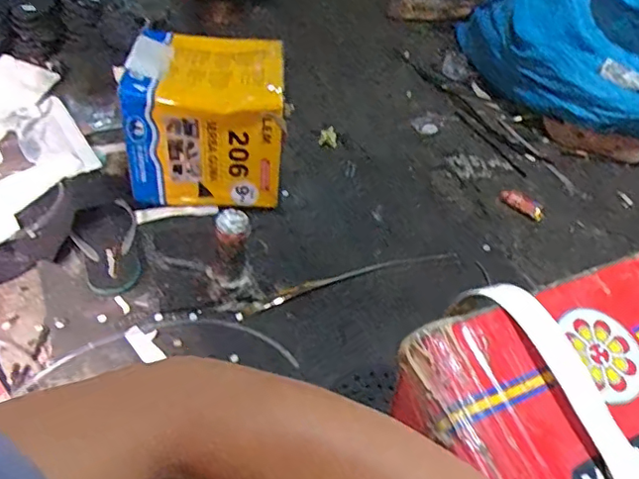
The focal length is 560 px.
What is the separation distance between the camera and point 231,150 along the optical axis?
0.93 metres

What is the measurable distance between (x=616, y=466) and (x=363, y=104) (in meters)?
1.29

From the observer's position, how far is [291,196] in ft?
3.50

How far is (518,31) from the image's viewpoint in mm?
1256

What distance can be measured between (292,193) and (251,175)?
0.431 feet

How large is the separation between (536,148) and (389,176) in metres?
0.39

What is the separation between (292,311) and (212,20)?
1120 mm

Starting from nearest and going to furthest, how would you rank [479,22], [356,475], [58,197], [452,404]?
[356,475] < [452,404] < [58,197] < [479,22]

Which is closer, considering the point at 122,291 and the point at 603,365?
the point at 603,365

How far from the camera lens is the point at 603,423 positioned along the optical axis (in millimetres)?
349

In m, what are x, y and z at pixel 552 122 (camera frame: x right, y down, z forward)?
(0.529, -0.267, 1.265)

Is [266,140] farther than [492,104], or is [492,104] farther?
[492,104]

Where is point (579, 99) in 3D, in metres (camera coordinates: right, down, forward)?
(0.557, -0.301, 1.193)

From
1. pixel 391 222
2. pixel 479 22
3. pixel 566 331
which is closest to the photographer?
pixel 566 331

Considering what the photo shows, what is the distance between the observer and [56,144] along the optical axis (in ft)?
3.26

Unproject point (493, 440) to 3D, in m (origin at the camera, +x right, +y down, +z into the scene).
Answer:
(0.104, 0.120, 0.334)

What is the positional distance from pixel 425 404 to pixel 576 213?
36.89 inches

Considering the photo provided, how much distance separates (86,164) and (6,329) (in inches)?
12.23

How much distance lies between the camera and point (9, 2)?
1186 mm

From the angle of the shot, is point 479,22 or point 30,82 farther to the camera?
point 479,22

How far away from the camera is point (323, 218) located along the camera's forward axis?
106.0 cm

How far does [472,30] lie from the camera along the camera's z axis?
146.4 centimetres

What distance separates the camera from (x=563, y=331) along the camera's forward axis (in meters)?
0.38
